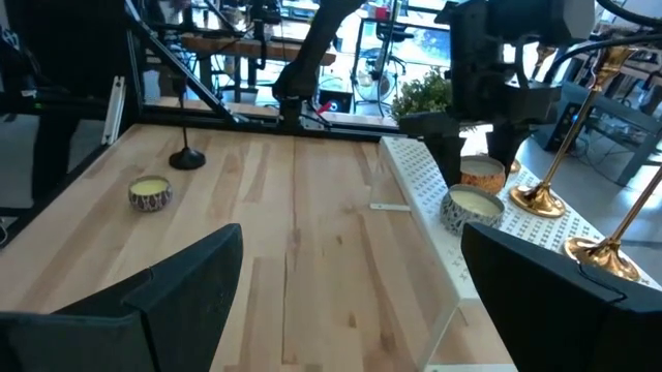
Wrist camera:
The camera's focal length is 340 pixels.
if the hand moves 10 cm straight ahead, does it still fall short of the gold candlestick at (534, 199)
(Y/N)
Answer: Y
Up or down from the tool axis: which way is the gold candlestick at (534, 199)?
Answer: down
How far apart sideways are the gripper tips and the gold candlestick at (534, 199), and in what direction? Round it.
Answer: right by 0.24 m
